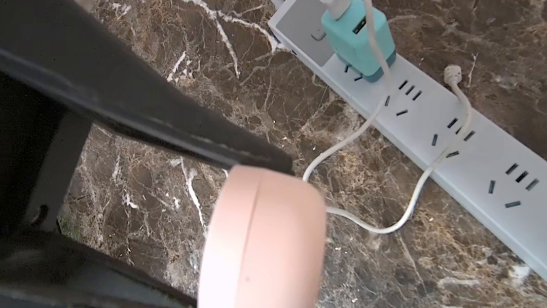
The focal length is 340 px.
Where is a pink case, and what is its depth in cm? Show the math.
Pixel: (264, 239)
Edges: (204, 247), (322, 267)
Size in the image = sqrt((322 - 204)^2 + (267 - 247)^2) = 120 px
Actual size: about 2.6 cm
Depth = focal length * actual size / size in the image = 340 * 2.6 / 120 = 7.4 cm
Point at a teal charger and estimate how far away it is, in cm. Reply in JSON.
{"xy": [345, 30], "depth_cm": 21.5}
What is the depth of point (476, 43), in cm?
25.1
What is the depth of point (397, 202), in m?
0.252
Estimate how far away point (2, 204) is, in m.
0.103
